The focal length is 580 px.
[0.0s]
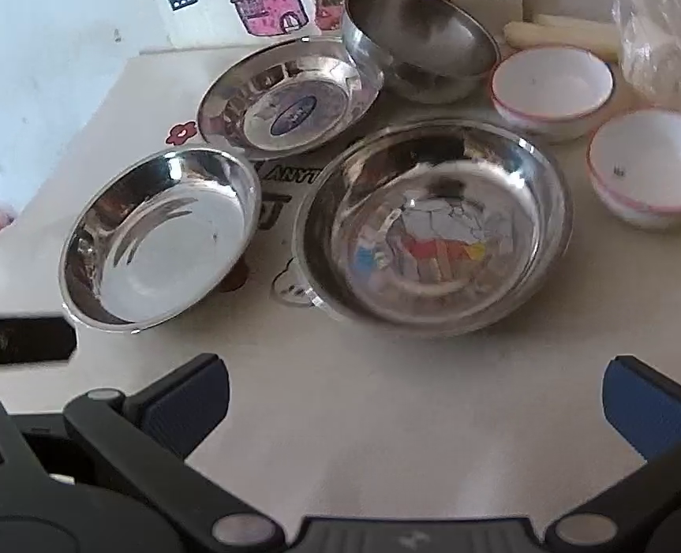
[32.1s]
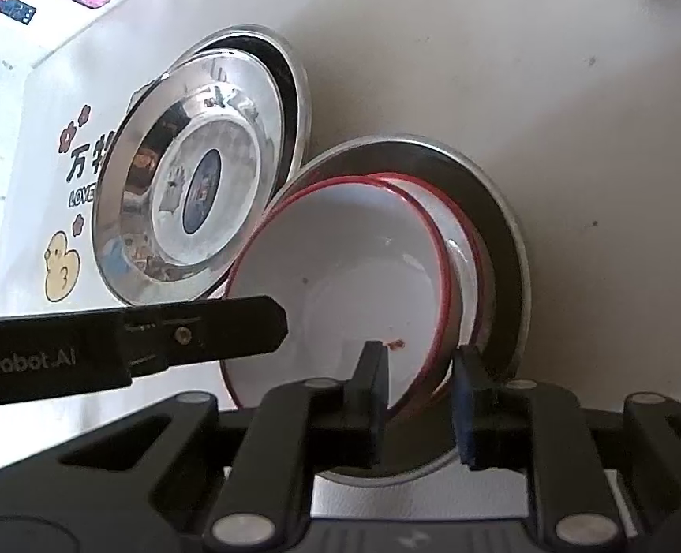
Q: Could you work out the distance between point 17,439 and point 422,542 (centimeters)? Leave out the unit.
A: 53.7
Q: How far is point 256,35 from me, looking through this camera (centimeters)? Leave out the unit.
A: 30.5
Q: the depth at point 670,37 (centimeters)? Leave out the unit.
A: 20.0
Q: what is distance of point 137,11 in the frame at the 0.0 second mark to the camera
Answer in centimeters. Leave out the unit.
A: 58.6
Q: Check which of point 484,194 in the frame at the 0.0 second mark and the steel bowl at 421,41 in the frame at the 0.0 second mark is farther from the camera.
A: steel bowl at 421,41 in the frame at the 0.0 second mark
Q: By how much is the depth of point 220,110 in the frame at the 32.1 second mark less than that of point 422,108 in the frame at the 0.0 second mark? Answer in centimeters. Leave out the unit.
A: 9.6
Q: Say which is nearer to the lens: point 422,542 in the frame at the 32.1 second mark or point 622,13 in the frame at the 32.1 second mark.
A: point 422,542 in the frame at the 32.1 second mark
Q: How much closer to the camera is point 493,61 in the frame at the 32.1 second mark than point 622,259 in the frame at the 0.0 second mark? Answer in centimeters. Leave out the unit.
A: 6.9
